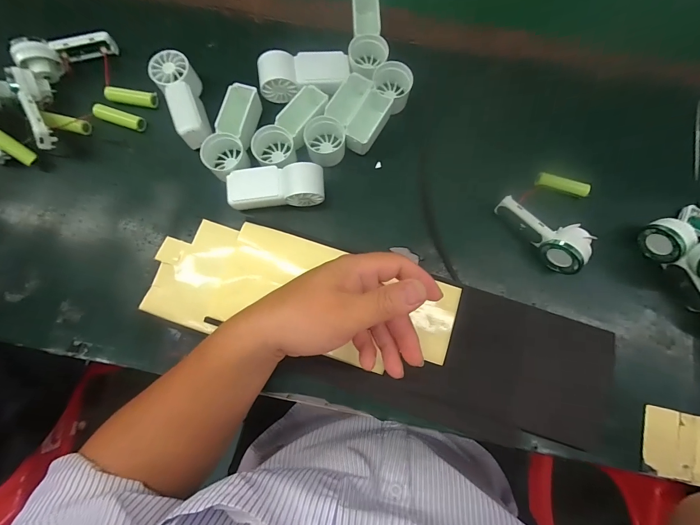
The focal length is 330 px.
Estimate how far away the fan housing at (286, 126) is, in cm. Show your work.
Opposite edges: (258, 162), (328, 96)
True span ≈ 9.8 cm
Span in the image = √((328 - 258)² + (162 - 96)²) = 96 px
Depth = focal length × true span / span in the image = 330 × 9.8 / 96 = 33.7 cm
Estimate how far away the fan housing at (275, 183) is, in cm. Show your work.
Opposite edges: (226, 189), (324, 183)
True span ≈ 9.7 cm
Span in the image = √((324 - 226)² + (189 - 183)²) = 98 px
Depth = focal length × true span / span in the image = 330 × 9.7 / 98 = 32.7 cm
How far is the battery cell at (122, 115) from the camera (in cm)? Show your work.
Opposite edges: (91, 108), (146, 127)
True span ≈ 6.1 cm
Span in the image = √((146 - 91)² + (127 - 108)²) = 58 px
Depth = focal length × true span / span in the image = 330 × 6.1 / 58 = 34.7 cm
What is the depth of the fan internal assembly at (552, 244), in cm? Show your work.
Opposite edges: (493, 209), (592, 251)
True span ≈ 10.3 cm
Span in the image = √((592 - 493)² + (251 - 209)²) = 108 px
Depth = focal length × true span / span in the image = 330 × 10.3 / 108 = 31.5 cm
